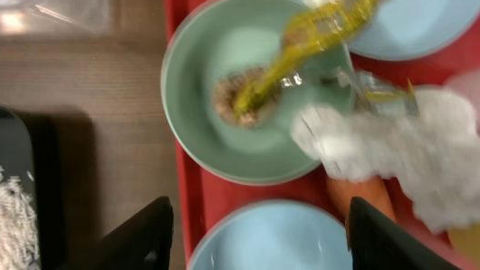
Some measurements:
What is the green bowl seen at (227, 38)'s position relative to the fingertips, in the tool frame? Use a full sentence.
Shift 25 millimetres to the left, 24 millimetres up and 141 millimetres forward.

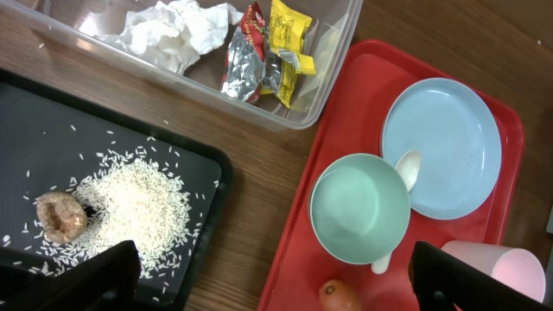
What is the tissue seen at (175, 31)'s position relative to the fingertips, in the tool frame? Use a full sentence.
Shift 96 millimetres to the left, 62 millimetres up and 218 millimetres forward.

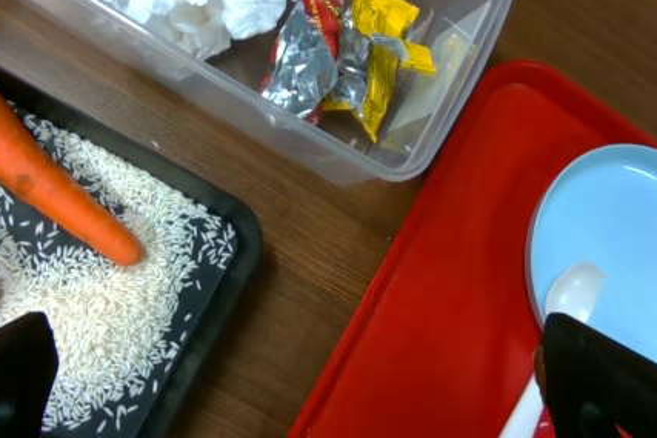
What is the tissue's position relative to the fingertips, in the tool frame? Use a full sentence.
Shift 56 millimetres to the left, 29 millimetres up and 226 millimetres forward.

